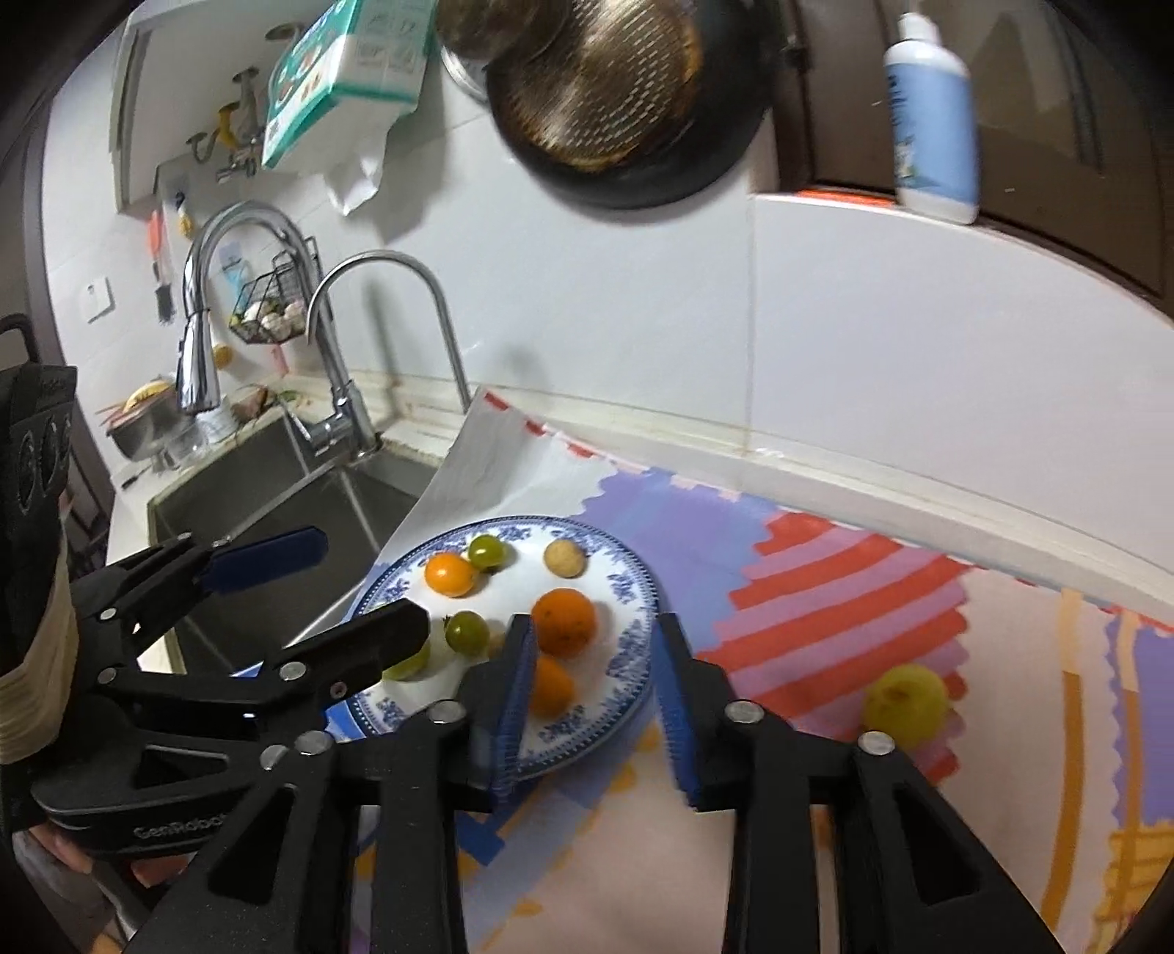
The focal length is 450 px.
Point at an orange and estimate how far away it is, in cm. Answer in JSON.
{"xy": [564, 614], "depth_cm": 25.6}
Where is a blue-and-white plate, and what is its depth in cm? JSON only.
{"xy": [609, 671], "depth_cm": 25.1}
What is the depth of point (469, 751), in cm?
6.9
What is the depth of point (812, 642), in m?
0.254
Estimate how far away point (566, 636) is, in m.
0.253
